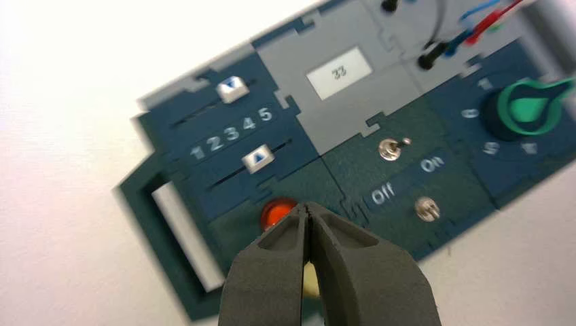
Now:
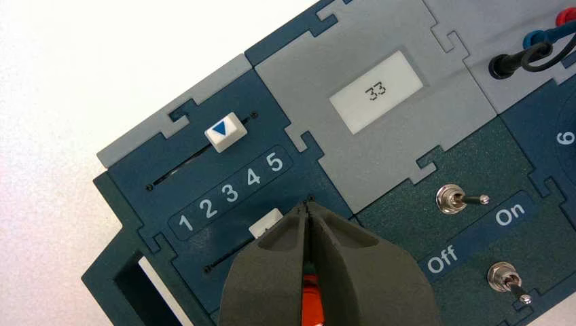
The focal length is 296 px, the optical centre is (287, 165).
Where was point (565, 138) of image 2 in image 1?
[470, 113]
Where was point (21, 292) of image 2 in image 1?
[48, 228]
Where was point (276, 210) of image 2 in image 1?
[263, 146]
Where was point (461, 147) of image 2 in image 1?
[397, 114]
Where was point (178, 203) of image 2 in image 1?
[194, 138]
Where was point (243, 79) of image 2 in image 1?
[247, 57]
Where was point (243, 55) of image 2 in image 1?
[248, 41]
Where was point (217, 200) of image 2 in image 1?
[221, 137]
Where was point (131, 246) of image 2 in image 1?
[157, 167]
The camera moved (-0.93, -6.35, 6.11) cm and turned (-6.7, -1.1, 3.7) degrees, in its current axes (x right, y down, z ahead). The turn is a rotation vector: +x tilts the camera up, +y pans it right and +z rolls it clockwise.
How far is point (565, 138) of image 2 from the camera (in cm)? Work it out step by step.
Match in image 1: (470, 113)
Lens distortion: small
Corrected for the turn = (470, 113) rotated by (6.7, 1.1, -3.7) degrees = (479, 63)
Parallax in x = 479 - 565 = -86 px
Pixels from centre = 479 - 287 = 192 px
Depth = (focal length * move right - pixels from centre * move ahead) / parallax = (296 * (-0.93) - 192 * 6.11) / (-86) = (-275.28 - 1173.12) / (-86) = -1448.4 / (-86) = 16.8 cm
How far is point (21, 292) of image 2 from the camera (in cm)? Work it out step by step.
Match in image 1: (48, 228)
Lens distortion: small
Corrected for the turn = (48, 228) rotated by (6.7, 1.1, -3.7) degrees = (65, 206)
Parallax in y = 206 - 292 = -86 px
Pixels from centre = 206 - 165 = 41 px
Depth = (focal length * move down - pixels from centre * move ahead) / parallax = (296 * (-6.35) - 41 * 6.11) / (-86) = (-1879.6 - 250.51) / (-86) = -2130.11 / (-86) = 24.8 cm
